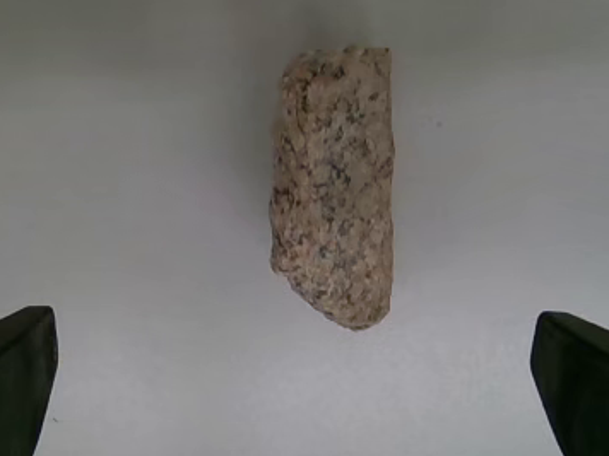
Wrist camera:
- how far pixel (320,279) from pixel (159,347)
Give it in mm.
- 63 millimetres
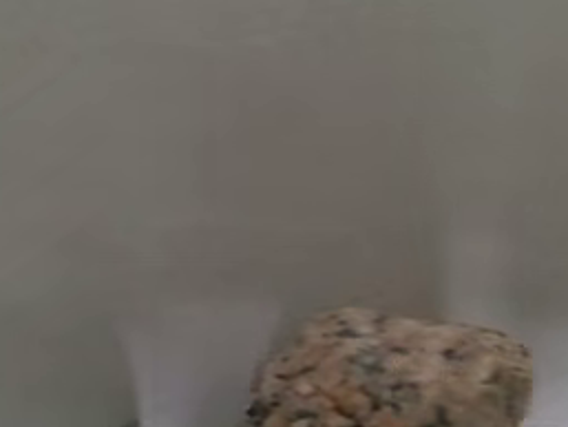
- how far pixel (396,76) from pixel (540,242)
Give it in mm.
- 28 millimetres
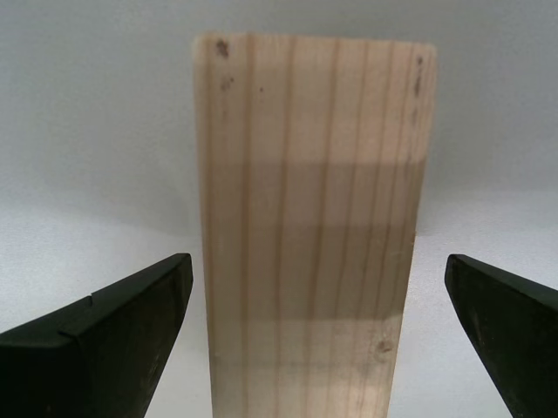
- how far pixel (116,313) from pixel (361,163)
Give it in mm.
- 56 millimetres
